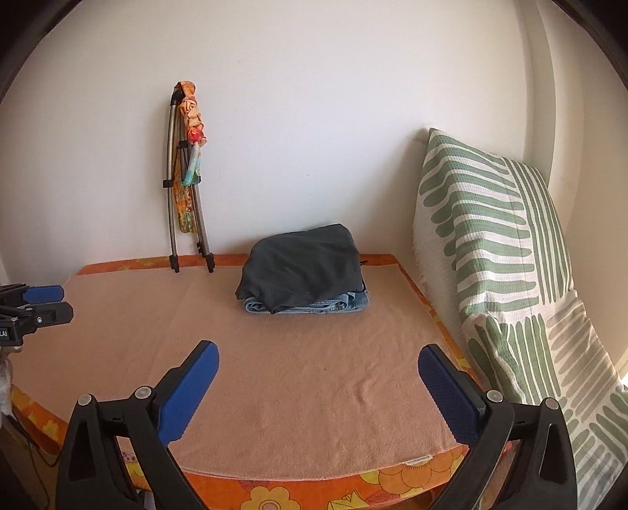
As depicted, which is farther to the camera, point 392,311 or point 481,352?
point 392,311

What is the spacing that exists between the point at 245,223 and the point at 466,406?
0.687 meters

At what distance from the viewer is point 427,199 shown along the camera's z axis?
0.571 m

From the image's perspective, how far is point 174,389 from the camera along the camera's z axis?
0.226 ft

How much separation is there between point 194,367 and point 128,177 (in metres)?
0.768

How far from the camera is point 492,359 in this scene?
14.13 inches

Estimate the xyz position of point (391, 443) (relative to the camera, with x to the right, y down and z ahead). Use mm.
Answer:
(104, 235, 261)

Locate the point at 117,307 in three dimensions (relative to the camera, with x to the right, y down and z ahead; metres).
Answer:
(-0.493, 0.088, 0.451)

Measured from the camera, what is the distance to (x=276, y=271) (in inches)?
20.24

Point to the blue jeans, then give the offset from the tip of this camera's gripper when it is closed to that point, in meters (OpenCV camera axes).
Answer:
(314, 306), offset (-0.004, 0.030, 0.344)

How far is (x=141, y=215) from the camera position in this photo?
609 mm

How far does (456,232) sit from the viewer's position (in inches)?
19.49

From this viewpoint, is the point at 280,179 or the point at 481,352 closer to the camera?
the point at 481,352

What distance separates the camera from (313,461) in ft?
0.798

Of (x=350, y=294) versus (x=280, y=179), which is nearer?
(x=350, y=294)

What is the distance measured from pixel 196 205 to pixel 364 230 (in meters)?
0.483

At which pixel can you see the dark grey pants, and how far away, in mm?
(302, 267), 517 mm

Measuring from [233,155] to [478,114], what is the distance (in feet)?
2.552

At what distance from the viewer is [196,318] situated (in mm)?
456
